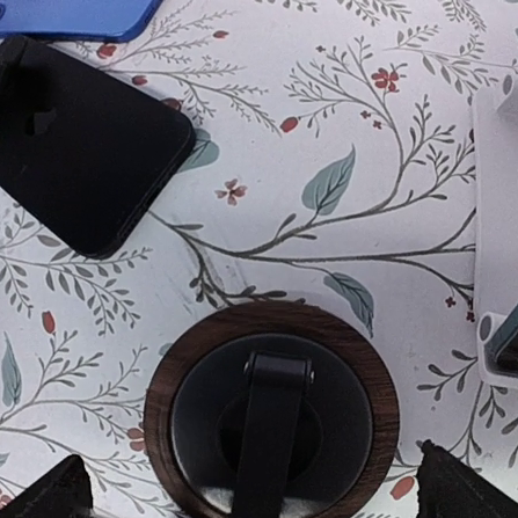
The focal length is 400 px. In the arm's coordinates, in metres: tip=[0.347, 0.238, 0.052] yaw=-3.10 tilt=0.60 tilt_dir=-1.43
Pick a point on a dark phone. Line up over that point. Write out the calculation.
Dark phone: at (79, 145)
Going straight down, the gripper lands at: (259, 456)
Offset right in the image ~ -0.074 m
Offset up in the image ~ 0.119 m
Image right, in the arm's axes = (cos(yaw), sin(yaw)) = (cos(-3.10), sin(-3.10)) = (-0.999, -0.042)
Image up, in the arm's axes = (-sin(yaw), cos(yaw)) = (0.042, -0.999)
Move = offset right * image right + offset up * image up = -0.074 * (-0.999, -0.042) + 0.119 * (0.042, -0.999) = (0.079, -0.116) m
Goal = tip + move = (0.347, 0.238) + (0.079, -0.116) = (0.426, 0.122) m
Length of the move = sqrt(0.079**2 + (-0.116)**2) = 0.140 m
Lined up already (within 0.02 m)? 0.140 >= 0.02, so no
